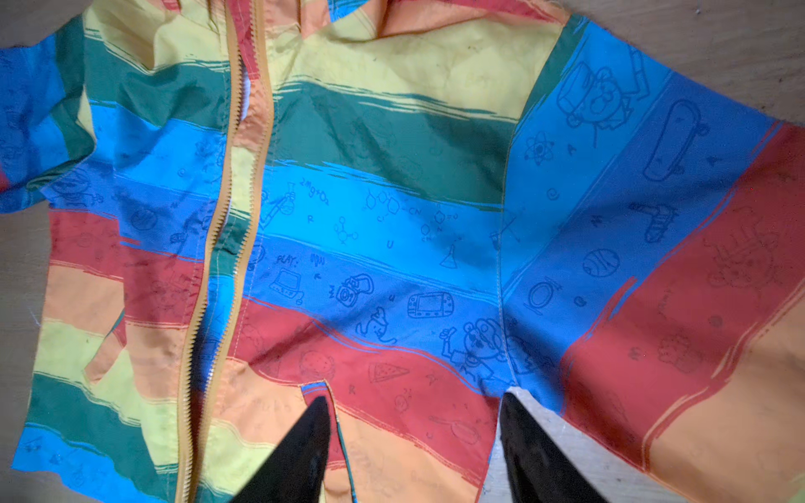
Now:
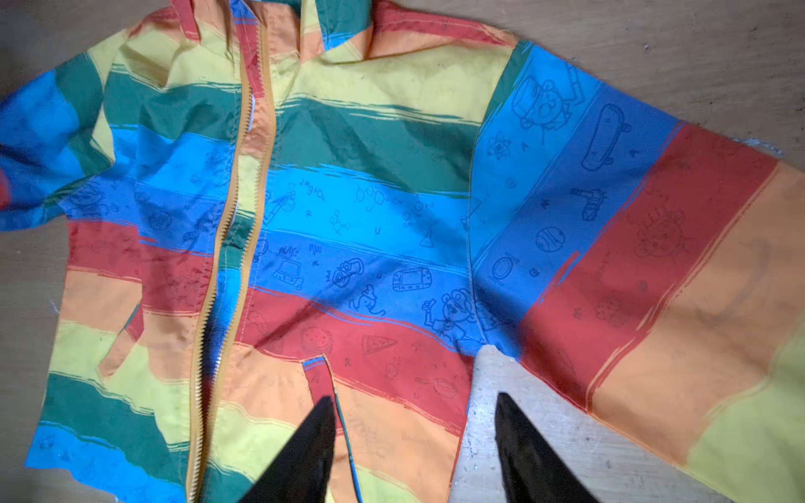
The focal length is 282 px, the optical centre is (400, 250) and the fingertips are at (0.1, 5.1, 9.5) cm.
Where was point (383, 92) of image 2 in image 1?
[400, 78]
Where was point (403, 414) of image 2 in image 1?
[413, 452]
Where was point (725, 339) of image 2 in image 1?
out of view
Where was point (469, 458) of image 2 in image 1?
out of view
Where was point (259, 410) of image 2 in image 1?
[254, 434]
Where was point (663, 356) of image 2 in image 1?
[741, 408]
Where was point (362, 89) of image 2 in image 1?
[374, 74]
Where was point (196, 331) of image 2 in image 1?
[184, 346]
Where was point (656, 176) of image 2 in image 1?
[745, 189]
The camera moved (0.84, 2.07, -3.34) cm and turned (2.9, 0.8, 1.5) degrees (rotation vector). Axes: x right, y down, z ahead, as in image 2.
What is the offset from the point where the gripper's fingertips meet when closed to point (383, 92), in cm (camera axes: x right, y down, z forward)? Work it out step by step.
Same point in image 1: (400, 78)
Lens distortion: small
With the camera's turn undone = (400, 78) rotated by (-2.9, -0.8, -1.5) degrees = (392, 97)
Shift in x = 392 - 383 = 9 px, too small to triangulate
Depth ≈ 23.4 cm
Right of the camera ≈ -1.4 cm
Down from the camera ≈ -12.2 cm
From the fingertips = (right, down, depth) - fingertips = (-1.4, -12.2, 23.4) - (0.1, 5.1, 9.5) = (-1.5, -17.3, 13.9) cm
Between the fingers? no
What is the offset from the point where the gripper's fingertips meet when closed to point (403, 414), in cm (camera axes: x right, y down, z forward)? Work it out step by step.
Same point in image 1: (413, 452)
Lens distortion: small
With the camera's turn undone = (413, 452) rotated by (-2.9, -0.8, -1.5) degrees = (415, 474)
Shift in y = 474 - 414 = 60 px
Pixels from centre = 474 - 250 = 224 px
Depth = (focal length * move down - pixels from centre * move ahead) / shift = (282 * 2.07 - 224 * (-3.34)) / 60 = (583.74 - (-748.16)) / 60 = 1331.9 / 60 = 22.2 cm
Right of the camera ≈ 0.2 cm
Down from the camera ≈ 12.1 cm
From the fingertips = (right, down, depth) - fingertips = (0.2, 12.1, 22.2) - (0.1, 5.1, 9.5) = (0.1, 7.0, 12.7) cm
Between the fingers? no
